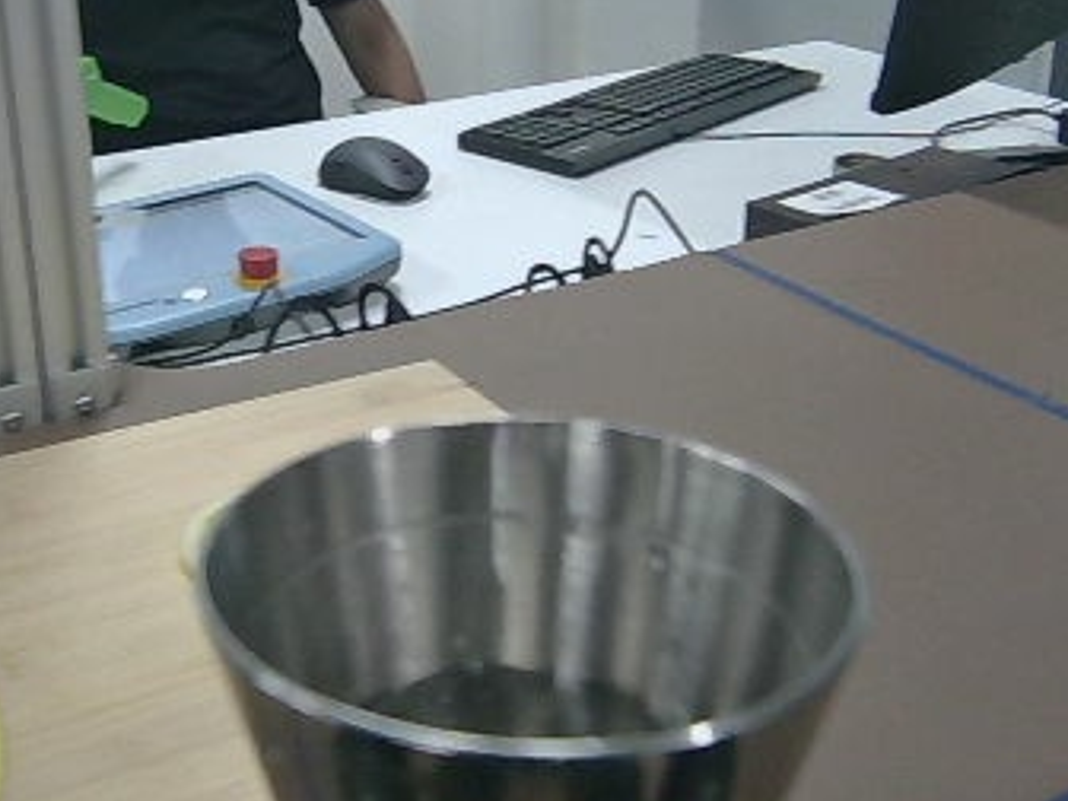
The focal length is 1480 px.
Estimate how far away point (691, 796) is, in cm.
11.5
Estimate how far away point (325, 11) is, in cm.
198.4
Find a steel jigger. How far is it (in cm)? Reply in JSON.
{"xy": [522, 707], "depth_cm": 16.0}
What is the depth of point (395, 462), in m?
0.161
